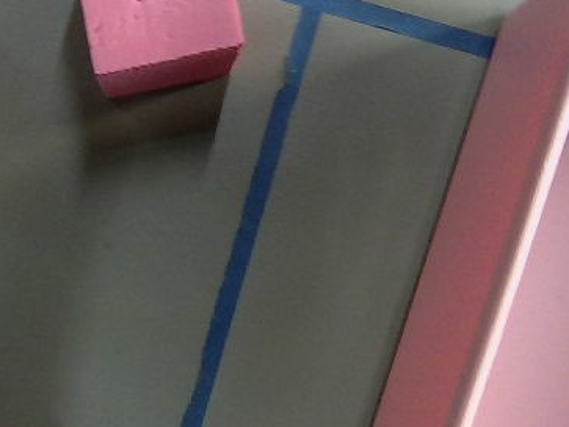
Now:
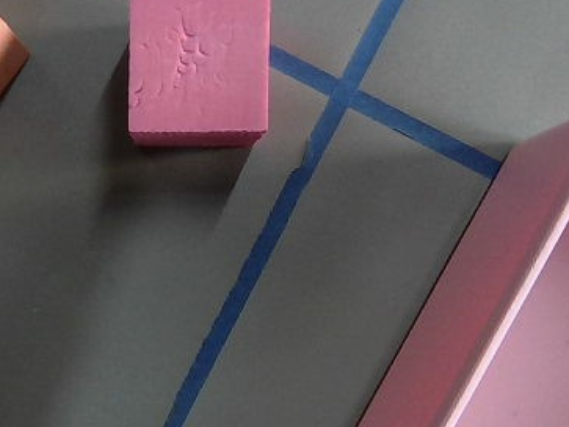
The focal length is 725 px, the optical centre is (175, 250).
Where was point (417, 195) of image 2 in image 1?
[413, 91]
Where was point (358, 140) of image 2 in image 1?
[339, 45]
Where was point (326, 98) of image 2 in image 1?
[298, 7]
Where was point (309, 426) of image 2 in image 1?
[348, 357]
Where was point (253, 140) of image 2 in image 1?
[229, 63]
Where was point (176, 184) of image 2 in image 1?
[157, 131]
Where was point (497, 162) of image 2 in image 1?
[490, 38]
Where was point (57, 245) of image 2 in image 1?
[44, 221]
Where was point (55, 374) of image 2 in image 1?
[70, 357]
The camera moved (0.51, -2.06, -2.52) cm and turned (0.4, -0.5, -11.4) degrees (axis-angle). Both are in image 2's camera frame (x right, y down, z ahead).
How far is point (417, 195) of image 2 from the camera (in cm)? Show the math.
Match in image 1: (413, 91)
Lens distortion: small
Without the rotation = (413, 91) rotated by (-0.4, 0.5, 11.4) degrees = (446, 147)
Disparity in y = 147 − 195 = -48 px
Pixels from centre = 147 − 250 = -103 px
Depth = (focal length × move down − pixels from centre × move ahead) ÷ disparity = (725 × (-2.06) − (-103) × (-2.52)) ÷ (-48) = (-1493.5 − 259.56) ÷ (-48) = -1753.06 ÷ (-48) = 36.5 cm
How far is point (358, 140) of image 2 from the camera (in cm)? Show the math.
Match in image 1: (339, 45)
Lens distortion: small
Without the rotation = (339, 45) rotated by (-0.4, 0.5, 11.4) degrees = (382, 87)
Disparity in y = 87 − 140 = -53 px
Pixels from centre = 87 − 250 = -163 px
Depth = (focal length × move down − pixels from centre × move ahead) ÷ disparity = (725 × (-2.06) − (-163) × (-2.52)) ÷ (-53) = (-1493.5 − 410.76) ÷ (-53) = -1904.26 ÷ (-53) = 35.9 cm
